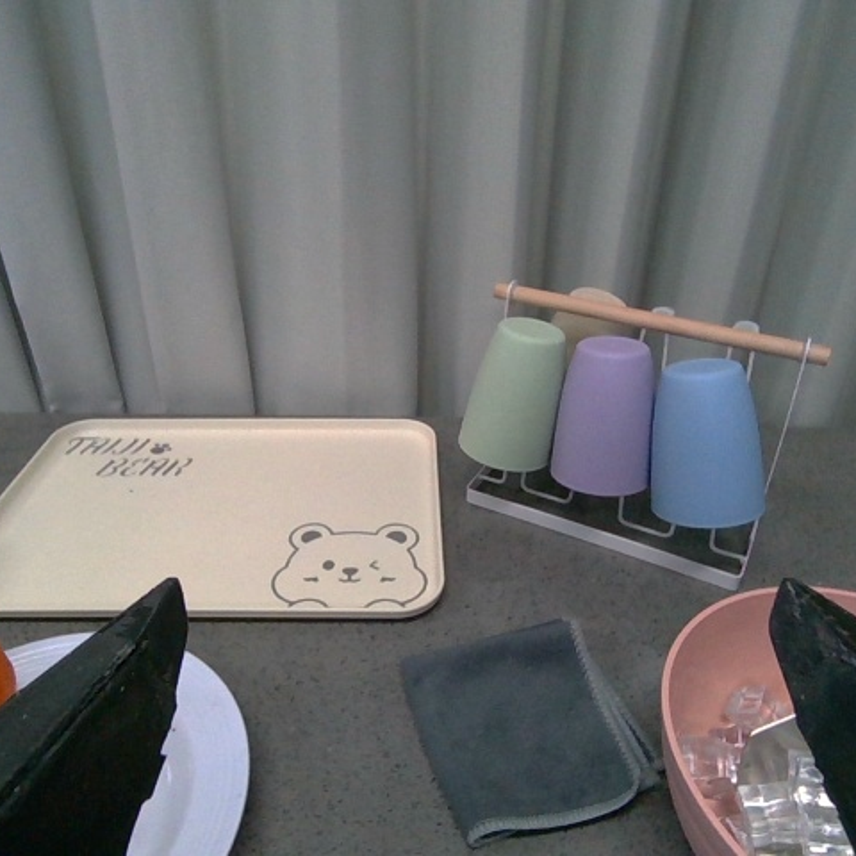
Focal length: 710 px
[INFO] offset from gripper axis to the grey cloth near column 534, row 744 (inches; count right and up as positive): +2.6, -11.4
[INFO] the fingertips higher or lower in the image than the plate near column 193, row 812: higher
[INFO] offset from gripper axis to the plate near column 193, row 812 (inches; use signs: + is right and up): -4.6, -10.9
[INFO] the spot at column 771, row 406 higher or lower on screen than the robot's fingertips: higher
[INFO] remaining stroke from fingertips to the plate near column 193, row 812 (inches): 5.5
